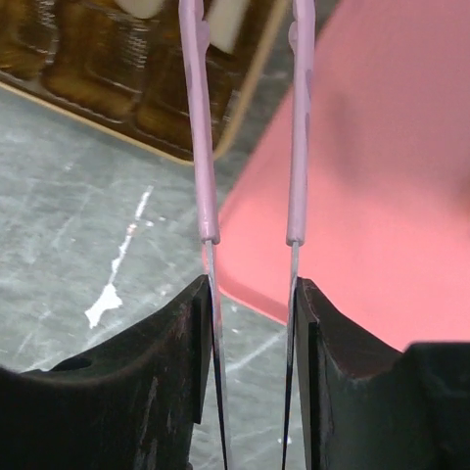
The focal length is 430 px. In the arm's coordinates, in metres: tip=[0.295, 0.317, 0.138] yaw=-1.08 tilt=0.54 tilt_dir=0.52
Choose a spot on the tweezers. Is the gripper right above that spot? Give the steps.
Tweezers: at (205, 200)
Spot straight below the gripper: (267, 199)
Gap right in the picture ≈ -0.015 m
Gap up in the picture ≈ 0.033 m
Picture right, in the arm's axes = (cos(yaw), sin(yaw)) = (cos(-1.08), sin(-1.08)) = (0.471, -0.882)
Picture up, in the arm's axes = (-sin(yaw), cos(yaw)) = (0.882, 0.471)
Move = gap right × picture right + gap up × picture up = -0.015 × (0.471, -0.882) + 0.033 × (0.882, 0.471) = (0.022, 0.029) m
New position = tip + move = (0.295, 0.317) + (0.022, 0.029) = (0.317, 0.346) m
Length of the move = √(0.022² + 0.029²) = 0.036 m
Lined up (within 0.02 m)? 0.036 ≥ 0.02, so no
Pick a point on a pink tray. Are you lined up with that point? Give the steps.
Pink tray: at (442, 77)
Spot straight below the gripper: (267, 199)
Gap right in the picture ≈ 0.100 m
Gap up in the picture ≈ 0.071 m
Picture right, in the arm's axes = (cos(yaw), sin(yaw)) = (cos(-1.08), sin(-1.08)) = (0.471, -0.882)
Picture up, in the arm's axes = (-sin(yaw), cos(yaw)) = (0.882, 0.471)
Move = gap right × picture right + gap up × picture up = 0.100 × (0.471, -0.882) + 0.071 × (0.882, 0.471) = (0.110, -0.055) m
New position = tip + move = (0.295, 0.317) + (0.110, -0.055) = (0.405, 0.262) m
Length of the move = √(0.110² + (-0.055)²) = 0.123 m
Lined up (within 0.02 m)? 0.123 ≥ 0.02, so no
